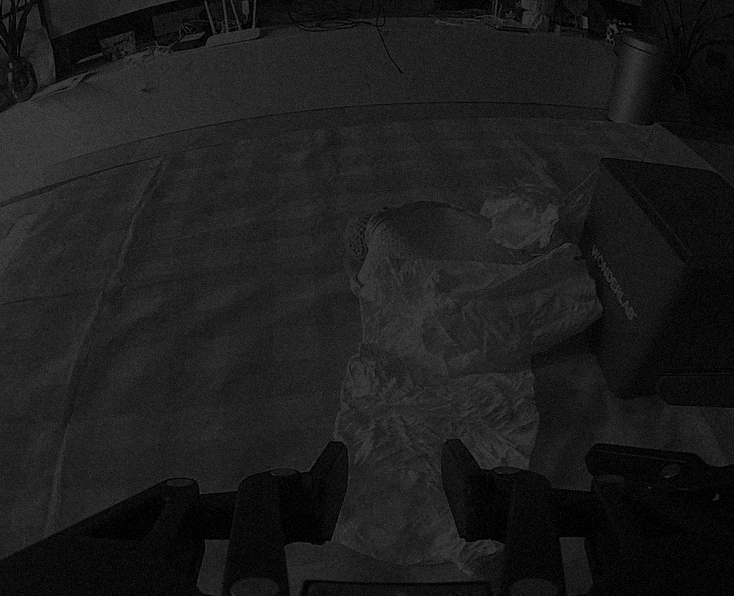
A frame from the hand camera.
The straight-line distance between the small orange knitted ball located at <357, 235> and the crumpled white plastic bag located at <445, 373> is 13.0 cm.
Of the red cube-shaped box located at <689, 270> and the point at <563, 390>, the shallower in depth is the red cube-shaped box located at <689, 270>.
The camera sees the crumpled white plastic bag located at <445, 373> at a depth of 28.3 cm.
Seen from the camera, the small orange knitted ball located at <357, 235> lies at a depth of 35.6 cm.
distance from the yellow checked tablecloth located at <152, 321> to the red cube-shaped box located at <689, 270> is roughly 35.7 cm
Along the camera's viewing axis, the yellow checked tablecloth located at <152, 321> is 33.9 cm out.
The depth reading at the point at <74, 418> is 27.6 cm.
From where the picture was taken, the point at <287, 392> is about 29.1 cm away.
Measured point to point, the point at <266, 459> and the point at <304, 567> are 6.9 cm apart.
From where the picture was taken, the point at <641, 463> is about 14.6 cm away.
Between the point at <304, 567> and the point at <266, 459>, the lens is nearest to the point at <304, 567>.
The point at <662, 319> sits 22.7 cm from the camera.
